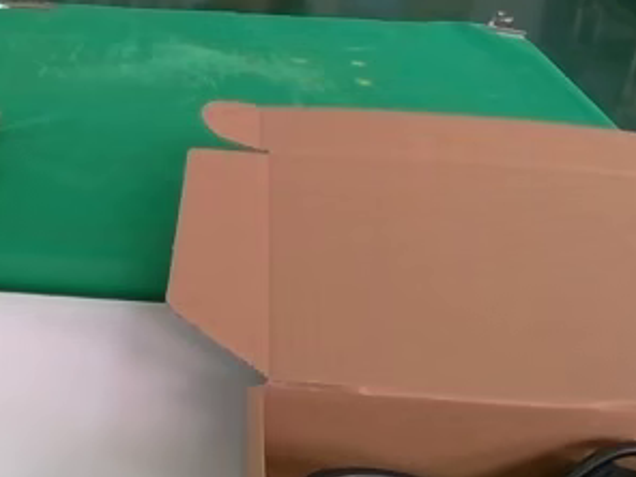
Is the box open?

Yes, it's open.

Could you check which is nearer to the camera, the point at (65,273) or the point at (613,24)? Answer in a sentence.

That would be the point at (65,273).

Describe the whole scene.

An open brown cardboard box stands with its lid raised, and something black and curved, like a cable, shows inside at the bottom of the view. Behind it is a green surface with some pale scuffs, and a pale grey or white surface lies to the left of the box. A small metal clip is at the far edge of the green surface.

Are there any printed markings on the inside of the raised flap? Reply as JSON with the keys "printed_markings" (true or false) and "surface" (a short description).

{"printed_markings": false, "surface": "plain"}

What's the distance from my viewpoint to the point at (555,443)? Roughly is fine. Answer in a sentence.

It's 0.36 m away.

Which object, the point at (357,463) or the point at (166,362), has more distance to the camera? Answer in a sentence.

My answer is the point at (166,362).

